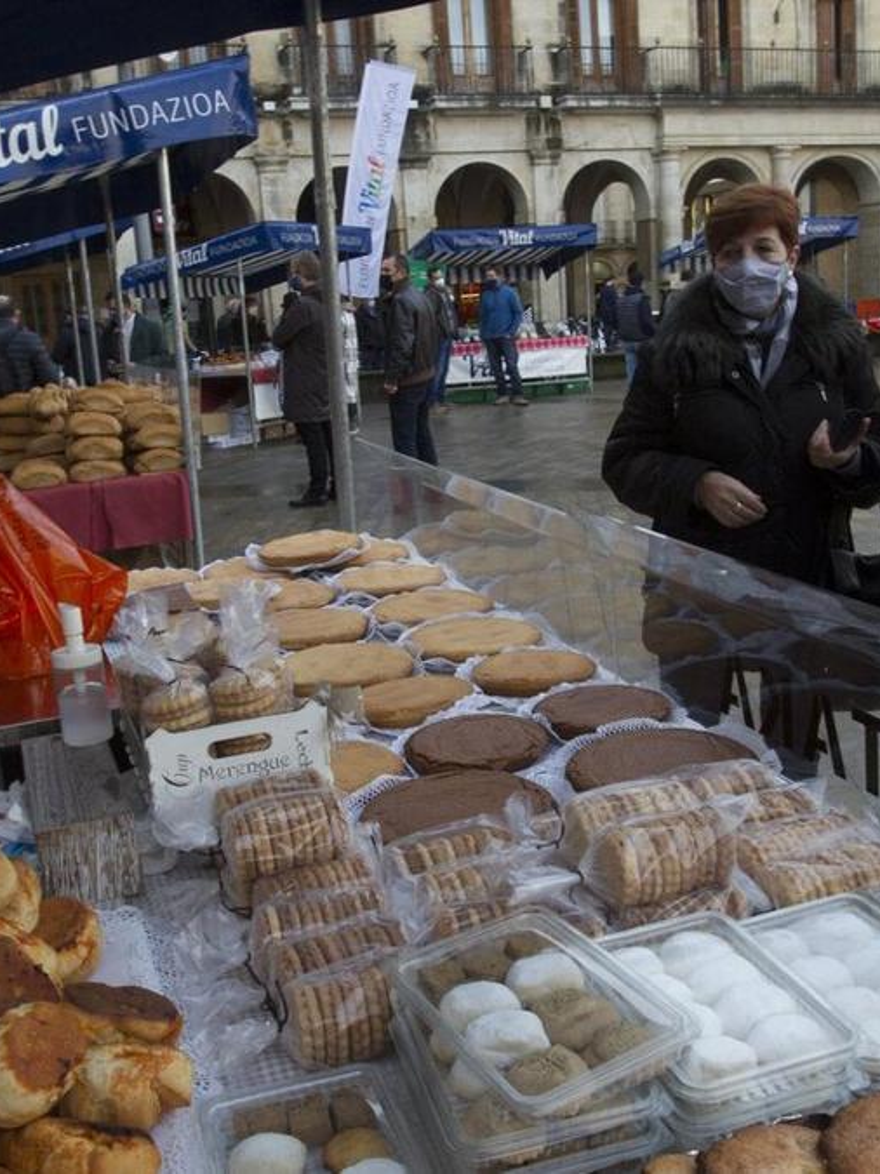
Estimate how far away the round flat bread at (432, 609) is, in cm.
342.6
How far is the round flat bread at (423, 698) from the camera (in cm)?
265.2
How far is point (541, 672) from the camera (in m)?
2.80
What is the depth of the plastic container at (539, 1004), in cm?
129.3
